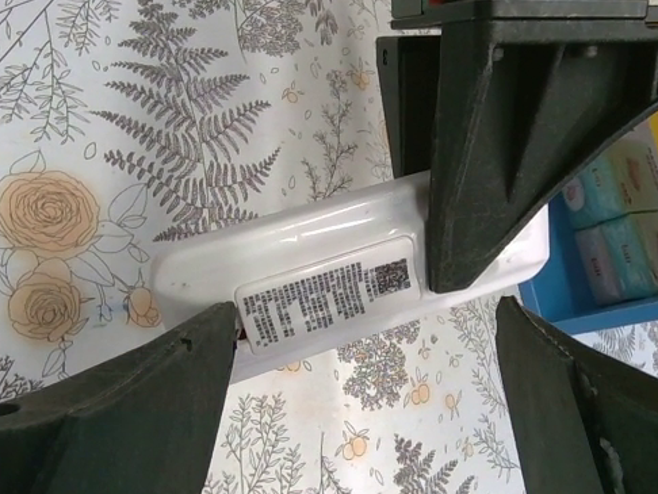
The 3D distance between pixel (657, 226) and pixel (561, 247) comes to 0.09m.
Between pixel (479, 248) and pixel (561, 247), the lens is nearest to pixel (479, 248).
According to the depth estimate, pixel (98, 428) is 0.08m from the camera.
